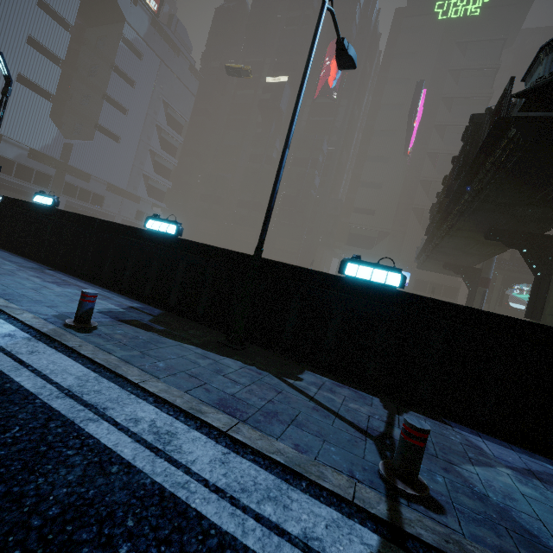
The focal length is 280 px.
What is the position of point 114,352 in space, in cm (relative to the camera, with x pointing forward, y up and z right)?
(391, -108, -229)

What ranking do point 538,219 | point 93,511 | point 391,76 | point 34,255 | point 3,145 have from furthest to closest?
point 391,76 > point 3,145 > point 538,219 > point 34,255 > point 93,511

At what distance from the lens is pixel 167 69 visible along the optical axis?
209ft

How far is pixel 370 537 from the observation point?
6.54 feet

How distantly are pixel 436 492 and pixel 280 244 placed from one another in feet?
216

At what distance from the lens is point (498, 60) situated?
57094mm

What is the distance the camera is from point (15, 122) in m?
42.9

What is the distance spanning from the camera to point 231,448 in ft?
8.41

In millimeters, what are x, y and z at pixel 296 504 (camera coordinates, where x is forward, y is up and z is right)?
(2094, -1724, 154)

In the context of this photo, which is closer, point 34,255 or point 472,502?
point 472,502

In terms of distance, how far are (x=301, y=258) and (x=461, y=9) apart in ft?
205

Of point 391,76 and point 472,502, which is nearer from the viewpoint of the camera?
point 472,502

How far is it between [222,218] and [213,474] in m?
76.2

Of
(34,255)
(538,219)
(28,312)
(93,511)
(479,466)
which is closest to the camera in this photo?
(93,511)

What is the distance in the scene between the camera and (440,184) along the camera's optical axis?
5703 centimetres

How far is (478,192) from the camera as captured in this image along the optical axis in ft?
43.8

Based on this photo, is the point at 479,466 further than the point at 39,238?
No

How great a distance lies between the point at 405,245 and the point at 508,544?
6145 cm

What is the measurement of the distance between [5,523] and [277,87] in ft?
260

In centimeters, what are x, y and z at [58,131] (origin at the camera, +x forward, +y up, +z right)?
(4816, 2521, -3800)

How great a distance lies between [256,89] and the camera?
74938mm

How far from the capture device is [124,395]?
2.97 m

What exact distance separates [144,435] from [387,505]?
2.13 meters
